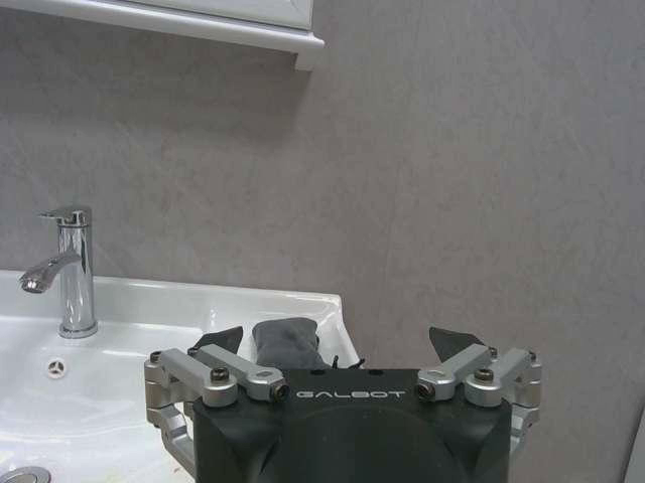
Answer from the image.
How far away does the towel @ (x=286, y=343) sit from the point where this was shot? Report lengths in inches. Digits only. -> 21.1
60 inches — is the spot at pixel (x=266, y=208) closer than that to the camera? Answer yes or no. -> yes
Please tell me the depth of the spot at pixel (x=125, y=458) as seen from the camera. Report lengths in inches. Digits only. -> 19.6
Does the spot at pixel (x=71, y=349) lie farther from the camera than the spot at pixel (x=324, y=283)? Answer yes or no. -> no
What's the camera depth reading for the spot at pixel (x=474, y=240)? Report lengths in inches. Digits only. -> 28.1
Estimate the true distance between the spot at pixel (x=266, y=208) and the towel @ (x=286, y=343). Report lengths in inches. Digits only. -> 9.2
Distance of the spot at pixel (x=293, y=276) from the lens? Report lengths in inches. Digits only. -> 26.9
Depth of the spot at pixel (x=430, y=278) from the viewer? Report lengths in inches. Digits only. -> 28.3
